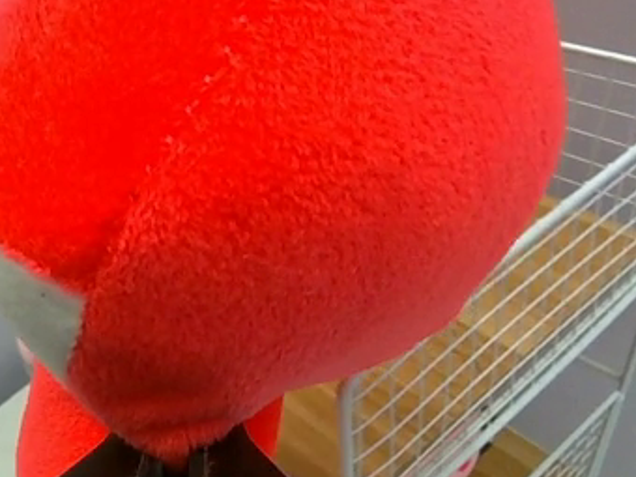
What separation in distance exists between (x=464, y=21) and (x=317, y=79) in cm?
2.0

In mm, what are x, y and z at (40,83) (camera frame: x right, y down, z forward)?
(-33, -19, 86)

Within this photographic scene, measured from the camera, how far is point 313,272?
0.092 meters

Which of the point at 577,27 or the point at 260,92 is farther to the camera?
the point at 577,27

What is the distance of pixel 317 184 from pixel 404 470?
17.7 centimetres

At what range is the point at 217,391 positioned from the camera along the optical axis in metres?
0.098

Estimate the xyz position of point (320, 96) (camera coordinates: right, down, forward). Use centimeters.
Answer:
(0.0, -1.6, 8.8)

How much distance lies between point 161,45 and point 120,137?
0.45 inches

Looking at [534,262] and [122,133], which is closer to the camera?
[122,133]

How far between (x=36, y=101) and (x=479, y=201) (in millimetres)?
57

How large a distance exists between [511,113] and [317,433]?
170 millimetres

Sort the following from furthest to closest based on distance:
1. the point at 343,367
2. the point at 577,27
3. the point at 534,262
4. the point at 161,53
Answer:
the point at 577,27 → the point at 534,262 → the point at 343,367 → the point at 161,53

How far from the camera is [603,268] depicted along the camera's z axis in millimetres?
308

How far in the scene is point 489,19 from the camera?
0.310ft

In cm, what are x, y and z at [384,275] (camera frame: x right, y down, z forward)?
(0.8, 0.5, 9.6)

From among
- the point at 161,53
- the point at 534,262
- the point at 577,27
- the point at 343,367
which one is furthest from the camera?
the point at 577,27

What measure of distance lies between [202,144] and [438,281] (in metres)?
0.037

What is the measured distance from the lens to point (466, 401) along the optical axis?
0.262m

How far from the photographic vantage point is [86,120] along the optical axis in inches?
3.39

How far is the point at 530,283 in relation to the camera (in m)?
0.303

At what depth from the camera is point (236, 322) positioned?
92 millimetres

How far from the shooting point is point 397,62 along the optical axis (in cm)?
9.0

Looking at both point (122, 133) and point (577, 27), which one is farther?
point (577, 27)
